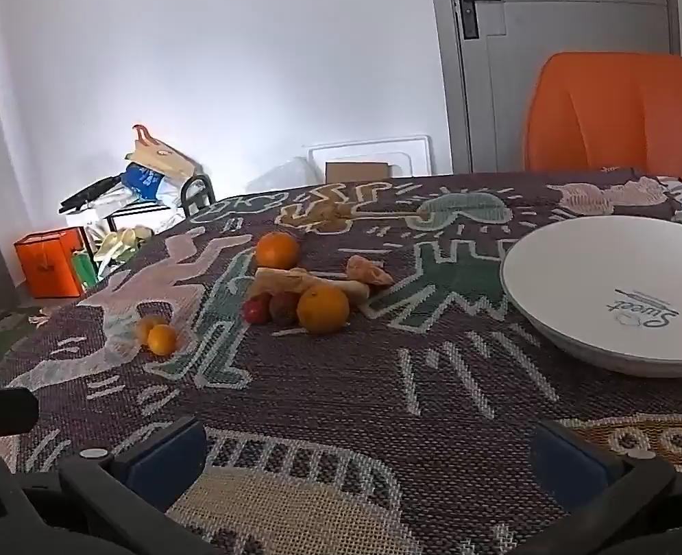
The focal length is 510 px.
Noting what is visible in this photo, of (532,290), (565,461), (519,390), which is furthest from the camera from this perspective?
(532,290)

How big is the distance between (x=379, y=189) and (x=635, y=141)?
51.4 cm

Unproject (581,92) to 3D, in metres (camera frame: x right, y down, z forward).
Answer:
(0.420, -0.331, 0.792)

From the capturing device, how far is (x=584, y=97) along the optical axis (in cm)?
79.2

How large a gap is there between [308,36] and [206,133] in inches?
23.19

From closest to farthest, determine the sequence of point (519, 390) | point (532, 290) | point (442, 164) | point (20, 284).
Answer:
point (519, 390) < point (532, 290) < point (442, 164) < point (20, 284)

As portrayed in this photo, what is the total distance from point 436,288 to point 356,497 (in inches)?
8.31

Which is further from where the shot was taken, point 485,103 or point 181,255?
point 485,103

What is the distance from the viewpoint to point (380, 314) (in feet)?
1.28

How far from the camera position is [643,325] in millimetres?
308

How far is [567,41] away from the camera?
1527mm

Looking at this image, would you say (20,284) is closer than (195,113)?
No

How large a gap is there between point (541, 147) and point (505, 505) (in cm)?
70.8

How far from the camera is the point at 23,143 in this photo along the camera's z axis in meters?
2.26

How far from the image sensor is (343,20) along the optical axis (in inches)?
66.60

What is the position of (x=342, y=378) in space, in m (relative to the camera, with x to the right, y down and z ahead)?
(0.001, 0.065, 0.329)

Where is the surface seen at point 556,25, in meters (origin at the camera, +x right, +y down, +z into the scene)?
(0.734, -0.885, 1.513)

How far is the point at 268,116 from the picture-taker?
1.93m

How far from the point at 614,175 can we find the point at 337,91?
1.40 metres

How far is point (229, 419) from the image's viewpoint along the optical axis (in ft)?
1.02

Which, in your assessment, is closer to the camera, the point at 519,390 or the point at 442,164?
the point at 519,390

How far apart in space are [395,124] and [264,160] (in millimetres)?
548

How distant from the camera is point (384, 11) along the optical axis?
164.1cm
